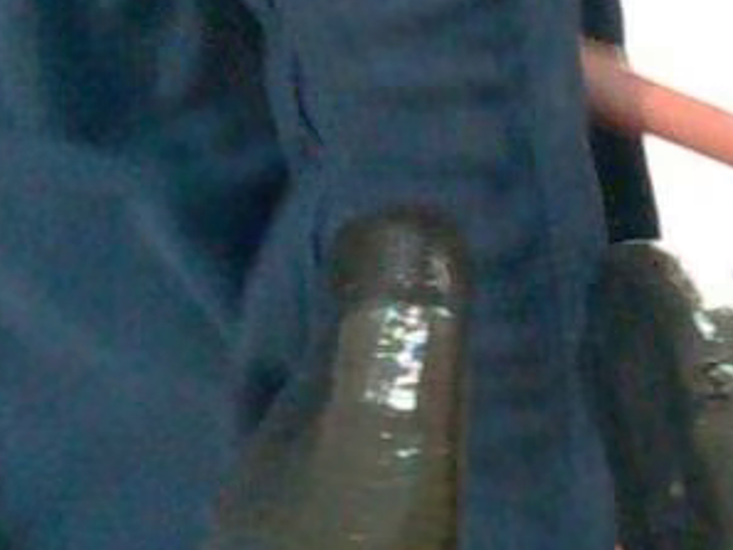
The spot at pixel (603, 238) sits 12 centimeters from the camera.
From where the picture was taken, the navy garment located at (40, 255) is about 17 centimeters away.
The spot at pixel (443, 260) has a depth from the camera of 9 centimeters.
Out of the spot at pixel (196, 168) and the spot at pixel (403, 97), the one further from the camera is the spot at pixel (196, 168).
From the camera, the spot at pixel (1, 33) is more distant than the spot at pixel (687, 459) by 9 centimeters.
The depth of the spot at pixel (173, 255) is 16 centimeters.
Between the navy garment located at (40, 255) and the spot at pixel (173, 255), the distance is 3 centimeters.
